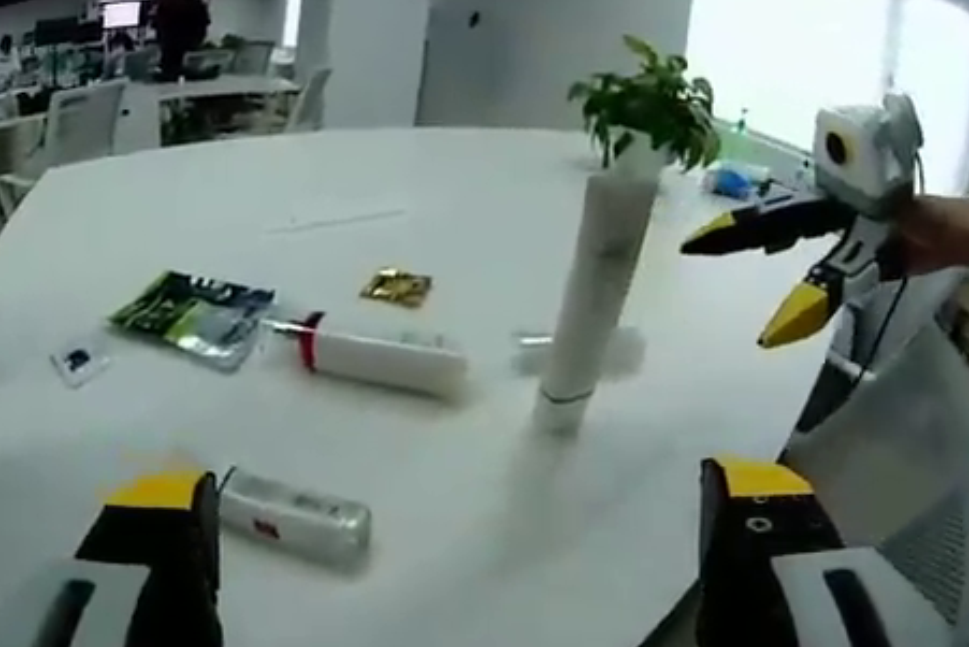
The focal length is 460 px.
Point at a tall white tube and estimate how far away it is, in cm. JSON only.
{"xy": [594, 299], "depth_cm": 26.5}
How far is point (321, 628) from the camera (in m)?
0.165
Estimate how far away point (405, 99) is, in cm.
315.4
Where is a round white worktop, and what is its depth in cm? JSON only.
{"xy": [405, 540], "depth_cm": 22.4}
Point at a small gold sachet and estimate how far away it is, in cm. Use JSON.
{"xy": [396, 289], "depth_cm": 47.2}
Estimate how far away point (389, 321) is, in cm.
42.2
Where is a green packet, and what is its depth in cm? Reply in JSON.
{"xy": [196, 314], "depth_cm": 37.2}
